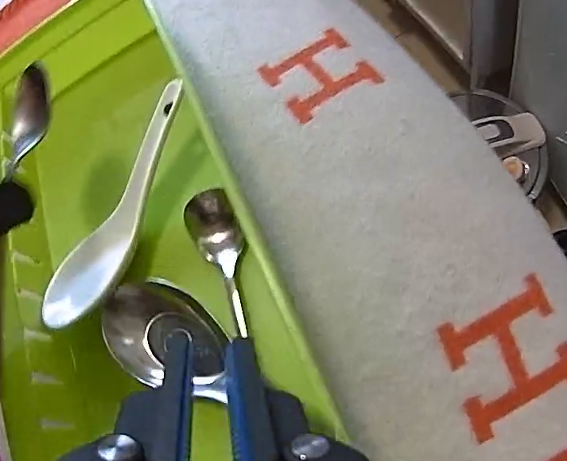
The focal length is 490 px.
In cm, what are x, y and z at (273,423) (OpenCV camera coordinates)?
(-0.1, 3.7, 9.0)

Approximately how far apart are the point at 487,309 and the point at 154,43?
8.92 inches

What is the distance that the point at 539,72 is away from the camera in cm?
62.2

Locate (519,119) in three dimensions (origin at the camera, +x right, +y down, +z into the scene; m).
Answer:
(0.395, -0.177, 0.723)

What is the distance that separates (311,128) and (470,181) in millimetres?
74

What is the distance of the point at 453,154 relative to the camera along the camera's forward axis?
19.3cm

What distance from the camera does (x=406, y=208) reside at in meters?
0.190

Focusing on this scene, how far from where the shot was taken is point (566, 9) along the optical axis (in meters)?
0.470

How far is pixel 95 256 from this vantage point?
0.201 meters

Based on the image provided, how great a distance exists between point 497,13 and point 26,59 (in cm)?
68.6

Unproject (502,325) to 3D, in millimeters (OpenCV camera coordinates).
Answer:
(80, 34, 162)

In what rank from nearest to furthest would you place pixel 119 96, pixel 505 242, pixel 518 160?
pixel 505 242
pixel 119 96
pixel 518 160

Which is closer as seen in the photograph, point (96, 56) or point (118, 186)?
point (118, 186)

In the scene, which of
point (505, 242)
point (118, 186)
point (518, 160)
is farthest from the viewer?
point (518, 160)

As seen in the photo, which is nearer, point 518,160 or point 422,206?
point 422,206

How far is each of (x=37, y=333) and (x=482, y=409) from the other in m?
0.182

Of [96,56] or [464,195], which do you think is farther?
[96,56]

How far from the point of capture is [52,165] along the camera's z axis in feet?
0.832

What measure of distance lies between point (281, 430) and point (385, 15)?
108.4 centimetres

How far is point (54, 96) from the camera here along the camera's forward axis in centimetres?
27.6

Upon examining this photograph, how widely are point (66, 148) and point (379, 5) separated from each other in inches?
38.01

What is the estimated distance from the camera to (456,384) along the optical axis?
160 millimetres

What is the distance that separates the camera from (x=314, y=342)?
0.180m
